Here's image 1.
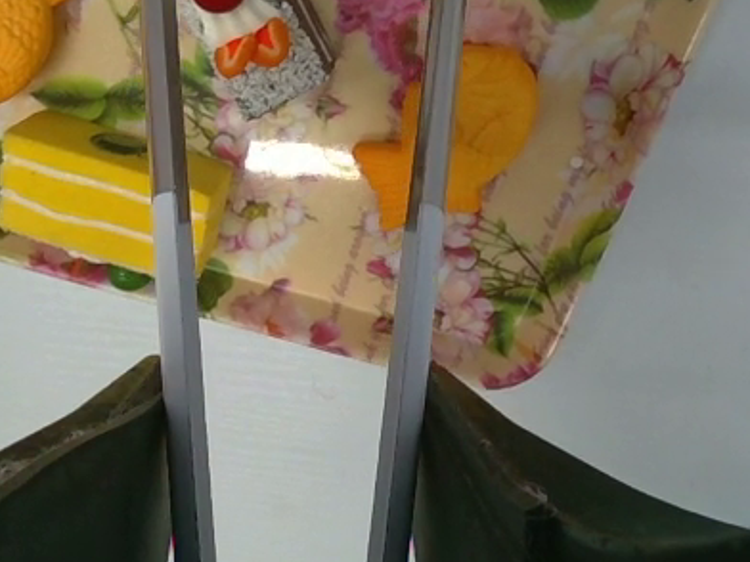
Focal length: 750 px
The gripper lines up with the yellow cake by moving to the left.
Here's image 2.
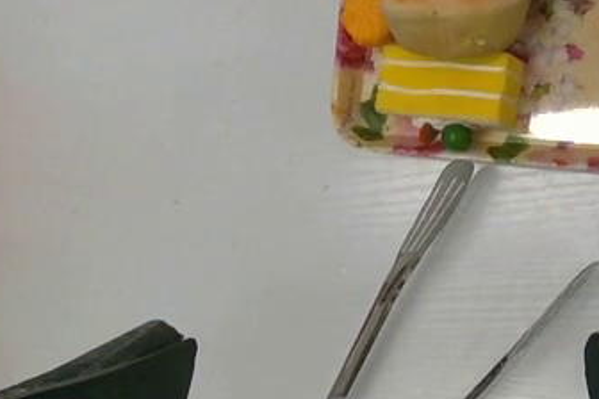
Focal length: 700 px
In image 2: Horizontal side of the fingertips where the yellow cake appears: right
